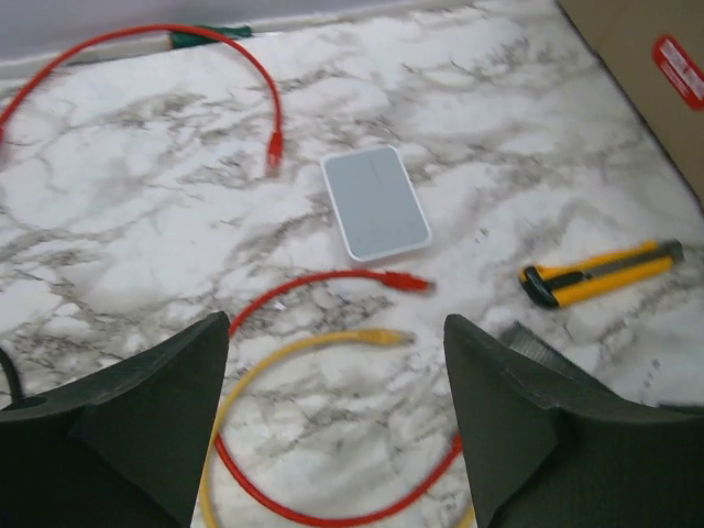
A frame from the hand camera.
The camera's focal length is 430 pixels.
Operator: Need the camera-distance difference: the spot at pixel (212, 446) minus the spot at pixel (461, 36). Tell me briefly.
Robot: Around -177 mm, I think.
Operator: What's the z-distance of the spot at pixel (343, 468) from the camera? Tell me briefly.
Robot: It's about 296 mm away.
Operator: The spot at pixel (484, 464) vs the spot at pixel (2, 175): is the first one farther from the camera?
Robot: No.
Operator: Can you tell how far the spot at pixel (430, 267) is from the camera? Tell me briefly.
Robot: Close to 359 mm.
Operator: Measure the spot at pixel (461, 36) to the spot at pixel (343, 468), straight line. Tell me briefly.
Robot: roughly 451 mm
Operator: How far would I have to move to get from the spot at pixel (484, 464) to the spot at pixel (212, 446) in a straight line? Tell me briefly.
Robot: Just about 245 mm.
